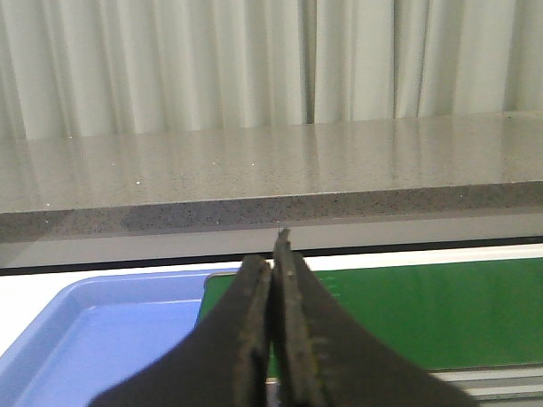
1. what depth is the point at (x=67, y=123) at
about 112.1 centimetres
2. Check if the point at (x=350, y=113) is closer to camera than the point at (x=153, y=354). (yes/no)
no
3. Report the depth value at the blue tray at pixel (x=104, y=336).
about 48.7 centimetres
